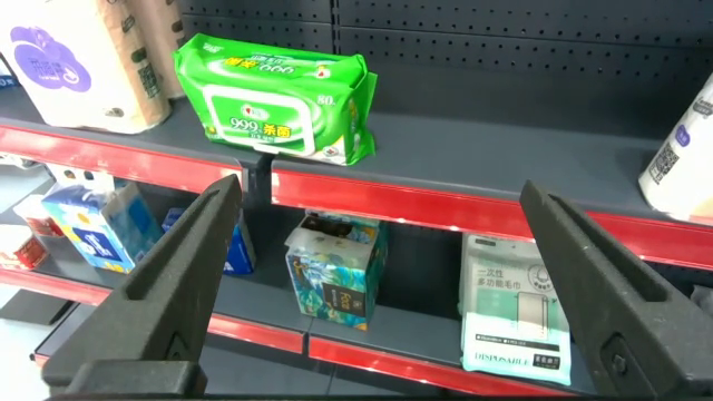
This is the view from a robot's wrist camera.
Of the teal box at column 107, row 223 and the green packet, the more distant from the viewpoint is the teal box.
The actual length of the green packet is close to 19 cm.
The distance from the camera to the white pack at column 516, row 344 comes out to 62 cm.
